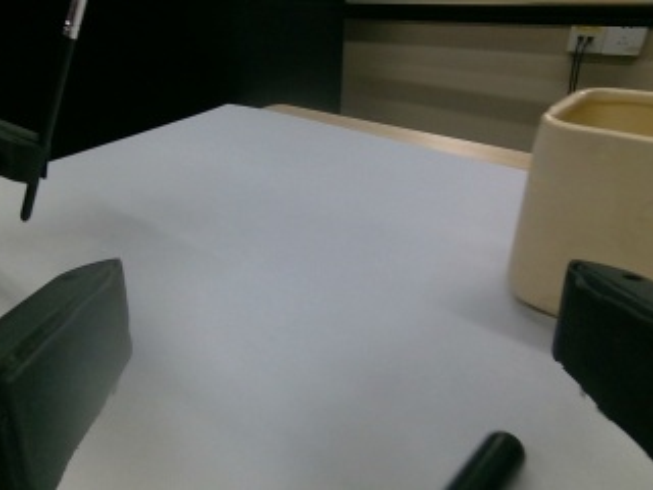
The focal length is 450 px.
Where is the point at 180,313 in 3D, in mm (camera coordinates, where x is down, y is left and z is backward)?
(42, 90, -269)

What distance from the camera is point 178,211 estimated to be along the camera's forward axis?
383mm

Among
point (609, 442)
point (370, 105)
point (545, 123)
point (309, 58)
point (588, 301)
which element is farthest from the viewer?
point (370, 105)

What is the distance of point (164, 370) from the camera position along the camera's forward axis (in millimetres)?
231

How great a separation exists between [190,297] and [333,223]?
13.0cm

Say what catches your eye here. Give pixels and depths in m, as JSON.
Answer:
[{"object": "cup", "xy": [629, 192], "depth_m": 0.200}]

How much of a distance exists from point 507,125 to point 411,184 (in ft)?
4.053

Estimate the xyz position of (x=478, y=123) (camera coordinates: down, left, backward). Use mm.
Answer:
(-415, -515, -1540)

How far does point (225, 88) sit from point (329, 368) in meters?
1.068

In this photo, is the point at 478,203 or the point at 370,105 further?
the point at 370,105

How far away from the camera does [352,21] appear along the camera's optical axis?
1646 millimetres

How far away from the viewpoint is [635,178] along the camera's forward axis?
19.7cm

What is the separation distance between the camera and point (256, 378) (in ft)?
0.741

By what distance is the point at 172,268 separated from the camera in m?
0.310

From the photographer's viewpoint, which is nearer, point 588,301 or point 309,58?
point 588,301

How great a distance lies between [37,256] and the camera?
32.8 cm

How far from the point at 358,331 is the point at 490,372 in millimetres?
71

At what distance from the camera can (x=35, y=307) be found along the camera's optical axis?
6.7 centimetres
